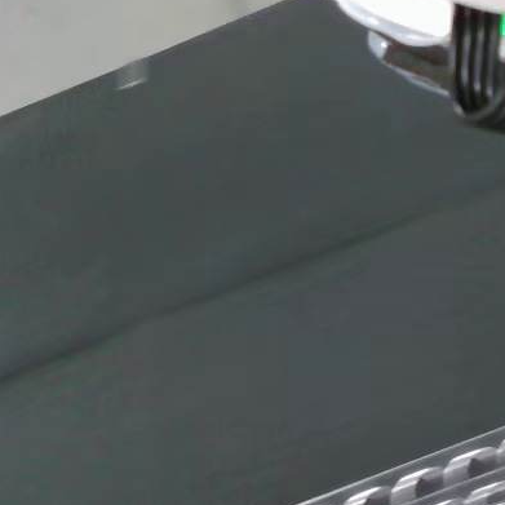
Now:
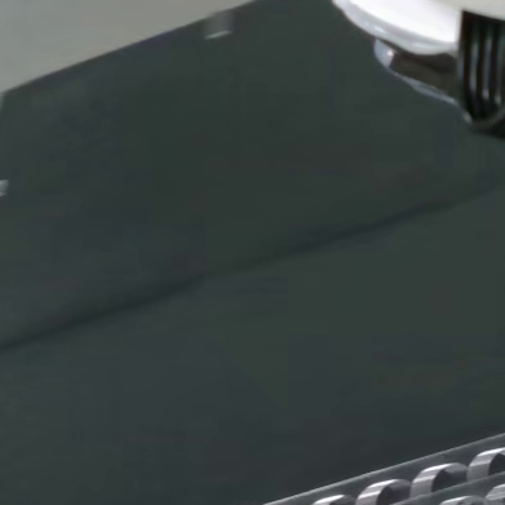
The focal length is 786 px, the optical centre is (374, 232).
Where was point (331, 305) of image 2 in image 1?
[259, 340]
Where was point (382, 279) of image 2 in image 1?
[308, 311]
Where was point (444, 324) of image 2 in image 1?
[369, 350]
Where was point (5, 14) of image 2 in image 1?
out of view
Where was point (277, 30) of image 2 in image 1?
[196, 74]
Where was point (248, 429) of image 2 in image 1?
[182, 471]
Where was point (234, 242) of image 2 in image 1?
[162, 286]
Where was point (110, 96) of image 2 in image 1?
[33, 150]
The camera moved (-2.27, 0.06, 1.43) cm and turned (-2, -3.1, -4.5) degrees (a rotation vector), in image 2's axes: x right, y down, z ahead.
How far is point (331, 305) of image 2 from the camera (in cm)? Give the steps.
In image 1: (259, 340)
Lens distortion: small
With the camera's turn undone = (259, 340) rotated by (2, 3.1, 4.5) degrees = (296, 304)
Parallax in x = 296 − 331 = -35 px
Pixels from centre = 296 − 374 = -78 px
Depth = (focal length × move right − pixels from centre × move ahead) ÷ parallax = (786 × (-2.27) − (-78) × 1.43) ÷ (-35) = (-1784.22 − (-111.54)) ÷ (-35) = -1672.68 ÷ (-35) = 47.8 cm
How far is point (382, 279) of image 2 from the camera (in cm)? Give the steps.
In image 1: (308, 311)
Lens distortion: small
With the camera's turn undone = (308, 311) rotated by (2, 3.1, 4.5) degrees = (346, 279)
Parallax in x = 346 − 382 = -36 px
Pixels from centre = 346 − 374 = -28 px
Depth = (focal length × move right − pixels from centre × move ahead) ÷ parallax = (786 × (-2.27) − (-28) × 1.43) ÷ (-36) = (-1784.22 − (-40.04)) ÷ (-36) = -1744.18 ÷ (-36) = 48.4 cm
